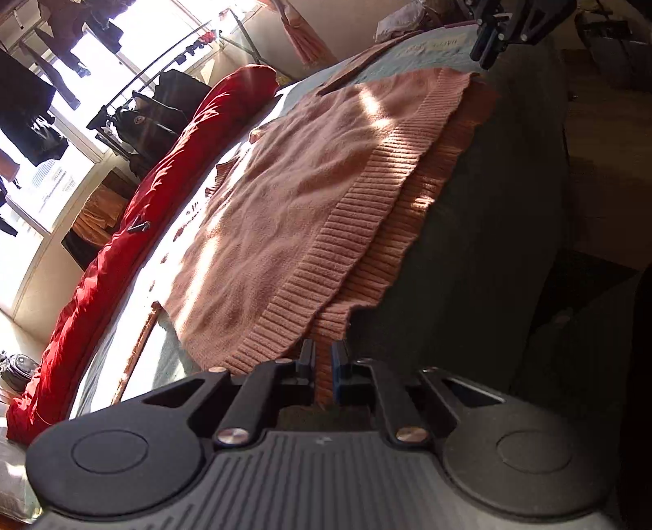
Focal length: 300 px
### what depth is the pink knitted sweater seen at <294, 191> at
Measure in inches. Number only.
13.0

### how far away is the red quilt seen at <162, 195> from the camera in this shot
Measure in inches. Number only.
32.6

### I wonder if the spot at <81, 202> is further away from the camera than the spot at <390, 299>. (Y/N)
Y

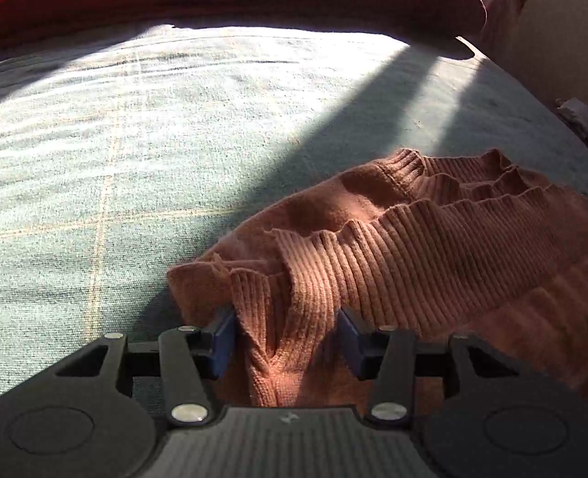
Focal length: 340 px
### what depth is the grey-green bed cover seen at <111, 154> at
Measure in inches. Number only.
9.7

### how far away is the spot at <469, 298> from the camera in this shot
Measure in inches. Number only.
7.2

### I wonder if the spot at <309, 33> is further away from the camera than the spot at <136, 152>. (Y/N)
Y

